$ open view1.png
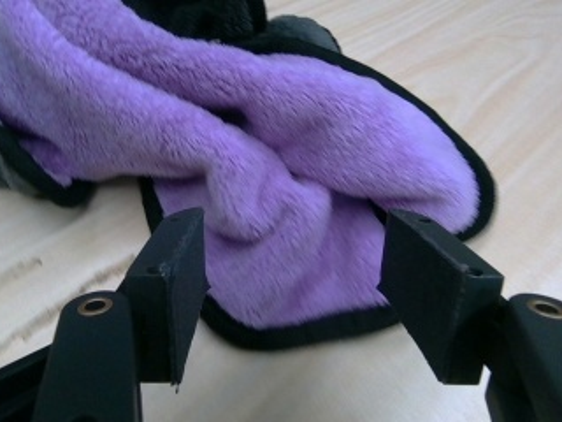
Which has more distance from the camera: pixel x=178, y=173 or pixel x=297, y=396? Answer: pixel x=178, y=173
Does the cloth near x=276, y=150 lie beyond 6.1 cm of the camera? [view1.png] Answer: yes
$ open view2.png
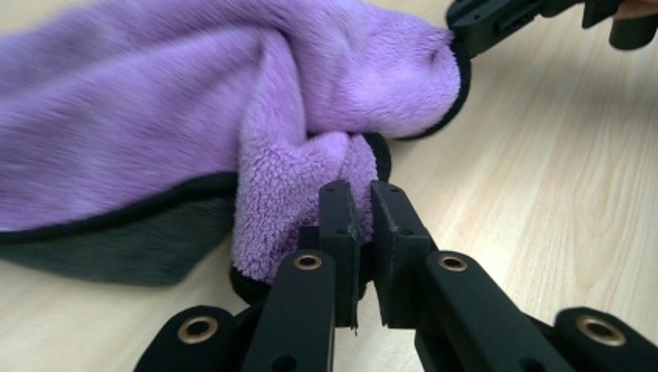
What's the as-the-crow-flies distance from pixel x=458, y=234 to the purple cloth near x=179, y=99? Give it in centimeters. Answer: 15
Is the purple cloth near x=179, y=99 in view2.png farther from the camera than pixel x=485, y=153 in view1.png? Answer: no
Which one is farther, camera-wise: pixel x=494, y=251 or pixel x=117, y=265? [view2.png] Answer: pixel x=494, y=251
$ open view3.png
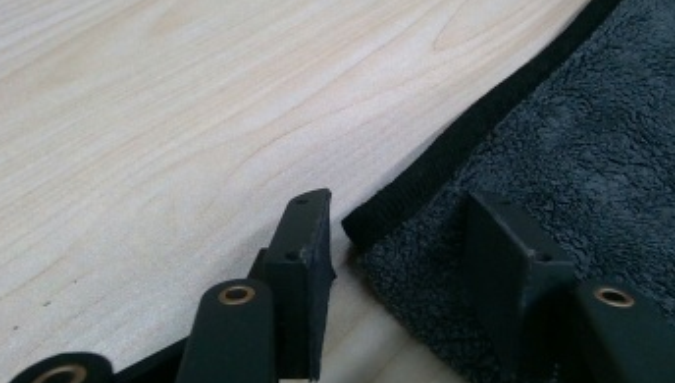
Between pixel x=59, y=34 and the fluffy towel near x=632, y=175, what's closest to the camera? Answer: fluffy towel near x=632, y=175
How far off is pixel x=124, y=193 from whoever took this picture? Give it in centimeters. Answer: 12
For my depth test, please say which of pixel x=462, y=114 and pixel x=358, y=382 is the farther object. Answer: pixel x=462, y=114
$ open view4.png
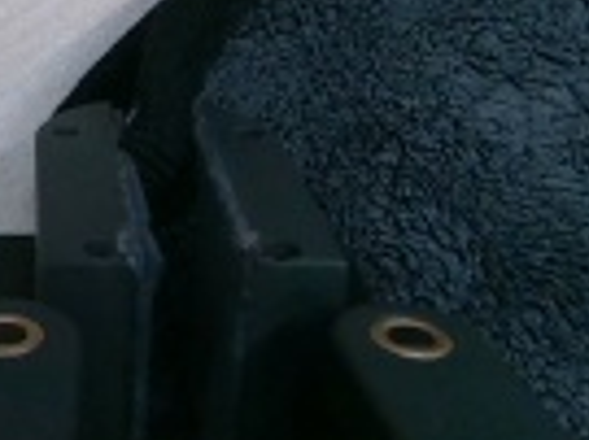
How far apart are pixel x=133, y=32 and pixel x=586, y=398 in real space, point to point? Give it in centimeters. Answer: 6
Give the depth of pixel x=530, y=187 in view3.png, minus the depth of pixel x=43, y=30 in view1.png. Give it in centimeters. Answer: -4
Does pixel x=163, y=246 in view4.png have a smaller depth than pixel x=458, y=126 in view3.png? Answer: yes
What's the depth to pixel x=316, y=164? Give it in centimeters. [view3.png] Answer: 13
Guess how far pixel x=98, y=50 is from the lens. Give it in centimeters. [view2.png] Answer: 14
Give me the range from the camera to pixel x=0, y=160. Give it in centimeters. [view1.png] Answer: 14
